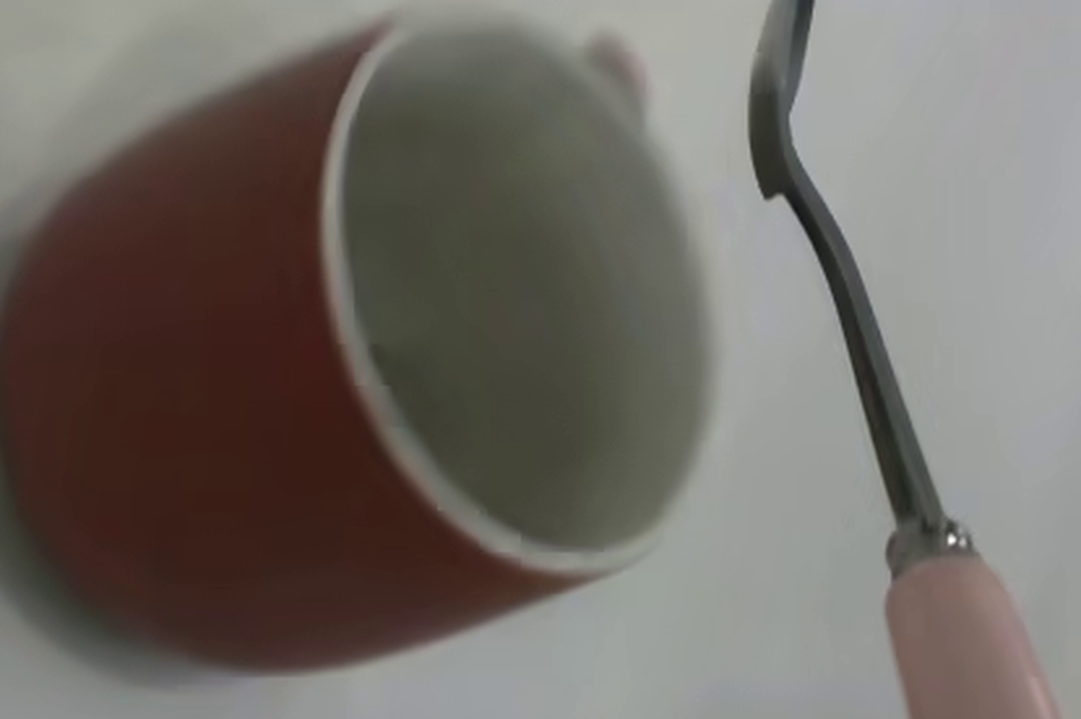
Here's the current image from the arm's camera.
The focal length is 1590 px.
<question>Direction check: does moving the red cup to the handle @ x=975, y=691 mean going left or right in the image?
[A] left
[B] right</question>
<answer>B</answer>
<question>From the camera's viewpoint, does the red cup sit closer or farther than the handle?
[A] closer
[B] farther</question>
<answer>B</answer>
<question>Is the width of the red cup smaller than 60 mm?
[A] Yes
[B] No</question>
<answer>B</answer>
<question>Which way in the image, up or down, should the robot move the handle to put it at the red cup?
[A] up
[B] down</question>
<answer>A</answer>
